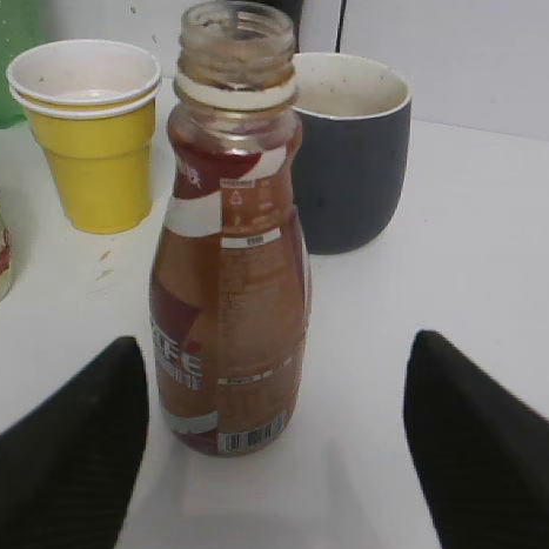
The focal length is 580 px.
Query: Should the jaws be shifted right to match up with the cup at (355, 102)?
Result: Yes.
Query: What is the projected distance from the fingertips to the cup at (355, 102) along the approach direction, in centimetres? A rough figure will do.
Result: Approximately 24 centimeters.
Query: Before grasping, in my camera's picture, do I need to go up or down to point straight at the cup at (355, 102)?
Result: Up.
